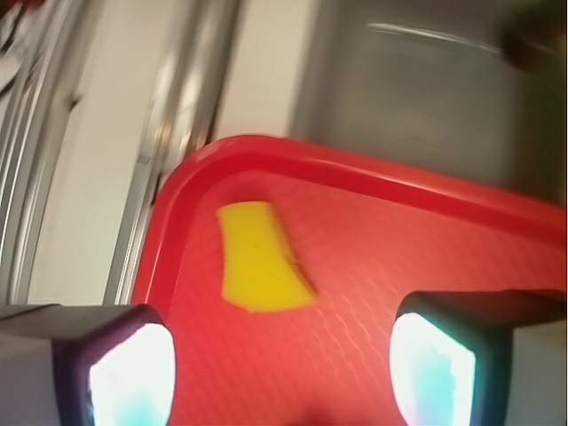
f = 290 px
| depth to the surface at (x=50, y=36) | 21.5 centimetres. |
| depth at the surface at (x=413, y=69) | 18.8 centimetres. |
| the surface at (x=75, y=59) distance from viewpoint | 21.5 centimetres. |
| the surface at (x=453, y=61) distance from viewpoint | 18.5 centimetres. |
| range to the surface at (x=351, y=263) | 17.4 centimetres. |
| estimated depth of the surface at (x=255, y=321) | 17.7 centimetres. |
